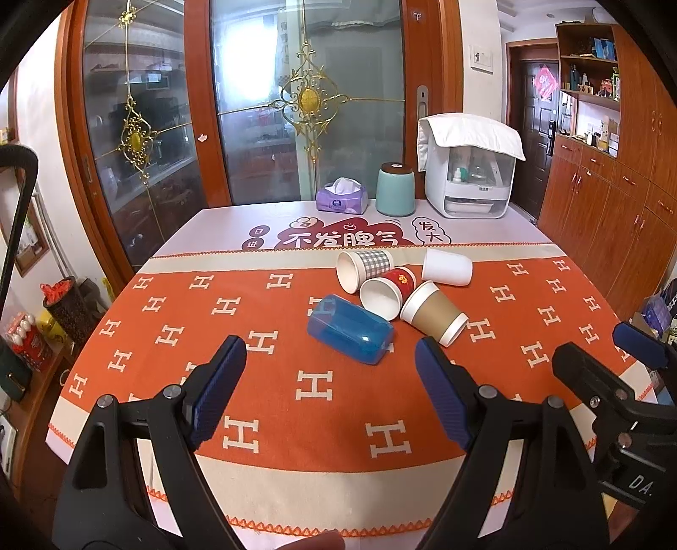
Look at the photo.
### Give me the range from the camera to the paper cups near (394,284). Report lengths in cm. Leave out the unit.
38.1

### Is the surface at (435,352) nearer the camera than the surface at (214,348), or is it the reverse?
surface at (435,352)

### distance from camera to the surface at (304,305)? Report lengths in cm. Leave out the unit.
44.5

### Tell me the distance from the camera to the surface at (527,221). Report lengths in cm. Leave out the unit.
69.6

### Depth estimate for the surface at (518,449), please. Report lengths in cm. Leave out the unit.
20.0

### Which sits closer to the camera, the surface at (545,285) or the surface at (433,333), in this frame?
surface at (433,333)

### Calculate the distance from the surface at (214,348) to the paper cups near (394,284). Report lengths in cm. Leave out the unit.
29.7

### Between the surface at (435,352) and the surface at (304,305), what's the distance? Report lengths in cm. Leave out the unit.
35.8

